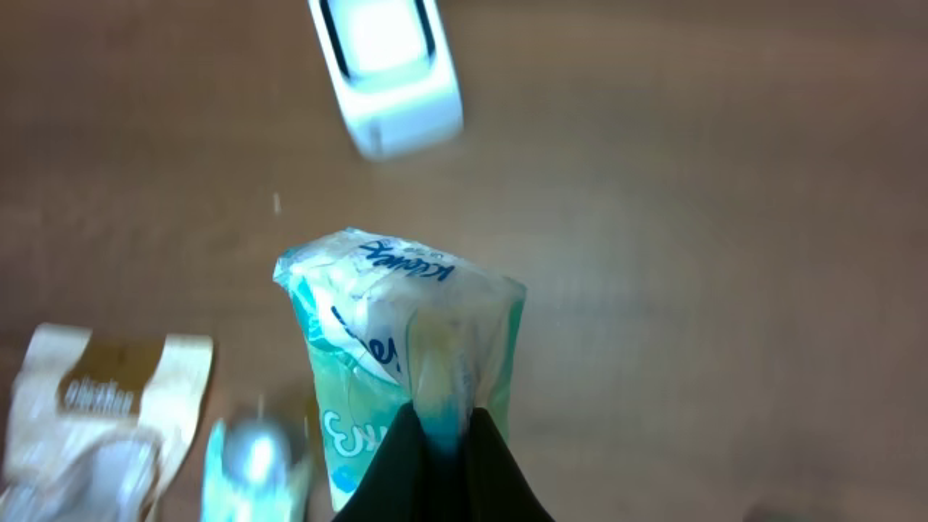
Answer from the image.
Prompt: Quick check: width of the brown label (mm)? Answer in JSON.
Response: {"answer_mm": 69}

